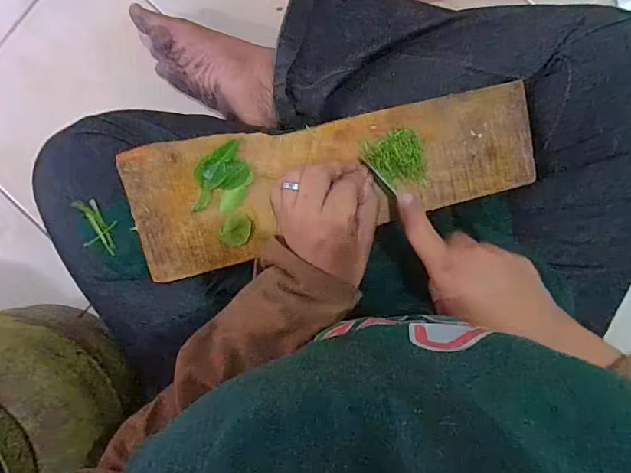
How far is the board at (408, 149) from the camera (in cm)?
35.3
